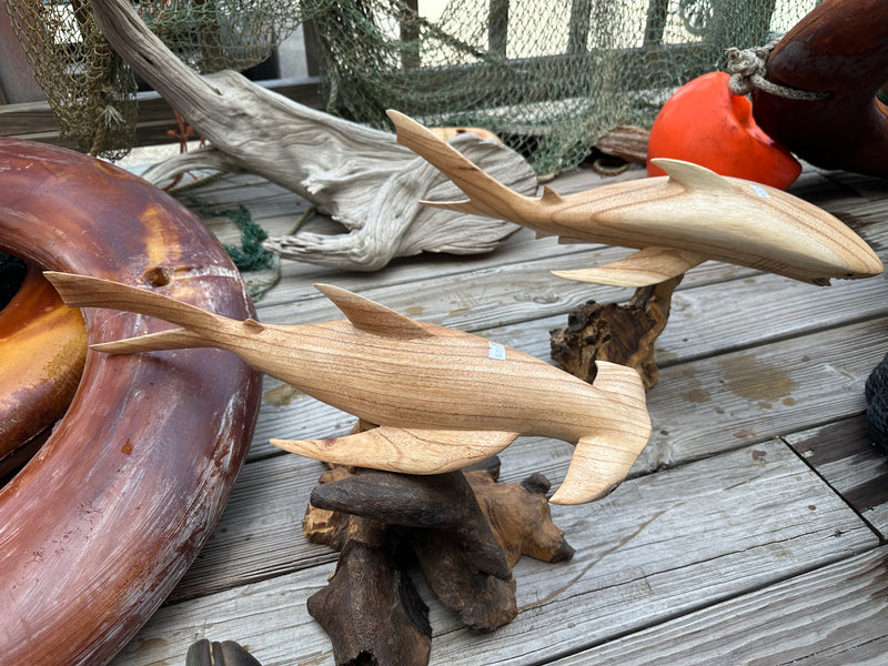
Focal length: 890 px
How far is the orange float @ [718, 134] from me, looking through this camera?
Answer:
around 120.4 cm
How far is the carved shark tail fin @ [130, 300] from me, looking through this camera?
Answer:
around 74.0 cm
How far is the shark pectoral fin @ [404, 447] from me, looking through this camera?
Answer:
around 68.1 cm
How far is the sculpture stand @ [615, 333] from me, looking through this camera?
Answer:
around 94.4 cm
How far is the wooden shark sculpture @ [410, 387] from me, looking through this camera?
Answer:
around 68.9 cm
